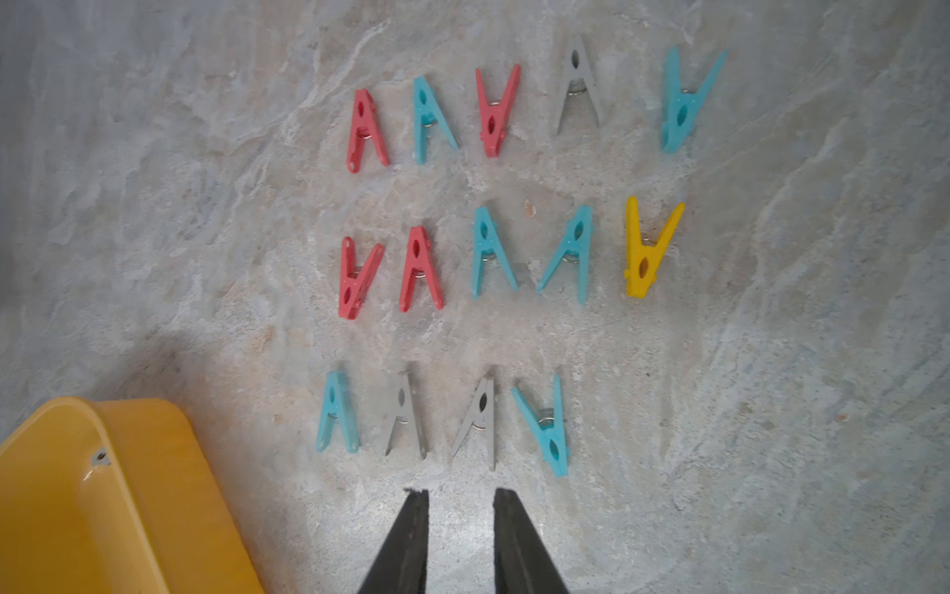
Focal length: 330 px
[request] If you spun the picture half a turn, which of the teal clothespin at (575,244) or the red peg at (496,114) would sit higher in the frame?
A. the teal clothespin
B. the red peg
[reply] A
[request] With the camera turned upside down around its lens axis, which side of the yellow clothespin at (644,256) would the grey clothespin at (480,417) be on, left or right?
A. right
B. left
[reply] A
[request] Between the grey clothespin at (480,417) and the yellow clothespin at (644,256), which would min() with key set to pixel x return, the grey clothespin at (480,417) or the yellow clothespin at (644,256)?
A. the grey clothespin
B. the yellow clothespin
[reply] A
